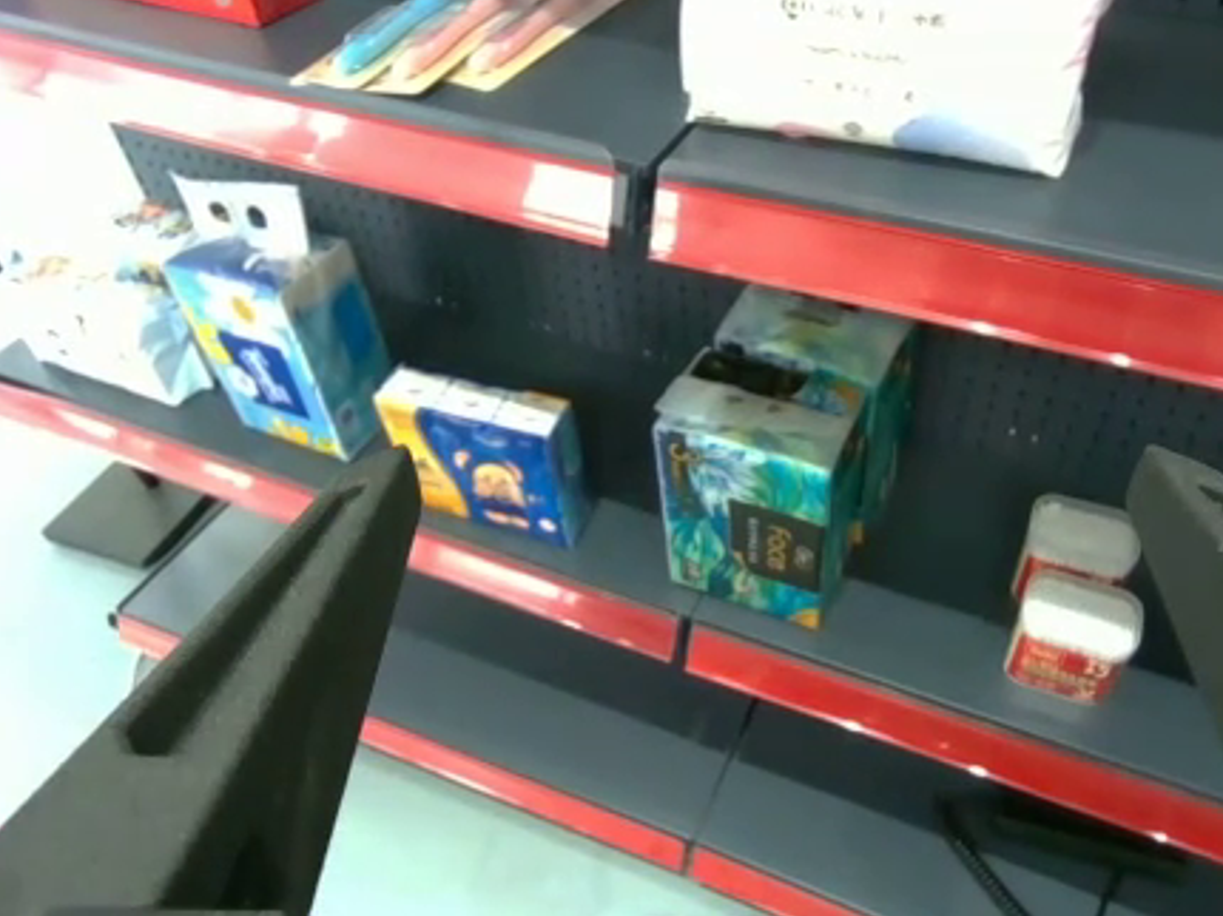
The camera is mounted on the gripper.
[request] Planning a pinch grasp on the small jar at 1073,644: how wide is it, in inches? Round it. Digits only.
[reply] 3
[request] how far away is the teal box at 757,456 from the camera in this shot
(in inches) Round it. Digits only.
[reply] 24
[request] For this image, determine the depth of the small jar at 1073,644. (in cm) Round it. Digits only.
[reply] 66
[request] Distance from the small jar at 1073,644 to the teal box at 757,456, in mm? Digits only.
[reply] 261
